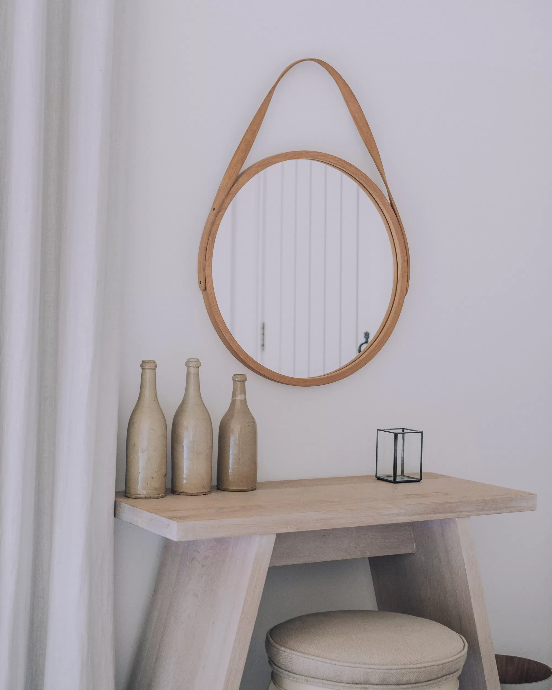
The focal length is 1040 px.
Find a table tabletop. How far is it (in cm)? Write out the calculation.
Position in the image: (315, 506)
Endpoints: (115, 513), (533, 496)
Size in the image = sqrt((533 - 115)^2 + (513 - 496)^2) = 418 px
Physical size: about 77.3 cm
Distance from the camera = focal length * physical size / size in the image = 1040 * 77.3 / 418 = 192.3 cm
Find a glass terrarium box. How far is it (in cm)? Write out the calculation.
Position in the image: (399, 455)
Endpoints: (398, 483), (399, 428)
Size in the image = sqrt((399 - 398)^2 + (483 - 428)^2) = 55 px
Physical size: about 12.0 cm
Distance from the camera = focal length * physical size / size in the image = 1040 * 12.0 / 55 = 226.9 cm
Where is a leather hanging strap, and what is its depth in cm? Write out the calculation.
Position in the image: (252, 138)
Endpoints: (202, 235), (363, 113)
Size in the image = sqrt((363 - 202)^2 + (235 - 113)^2) = 202 px
Physical size: about 42.1 cm
Distance from the camera = focal length * physical size / size in the image = 1040 * 42.1 / 202 = 216.8 cm
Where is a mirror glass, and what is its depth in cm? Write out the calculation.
Position in the image: (301, 268)
Endpoints: (299, 160), (305, 375)
Size in the image = sqrt((305 - 299)^2 + (375 - 160)^2) = 215 px
Physical size: about 46.2 cm
Distance from the camera = focal length * physical size / size in the image = 1040 * 46.2 / 215 = 223.5 cm
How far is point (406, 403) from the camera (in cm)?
235.6
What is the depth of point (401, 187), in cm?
236.4
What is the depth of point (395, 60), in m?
2.366
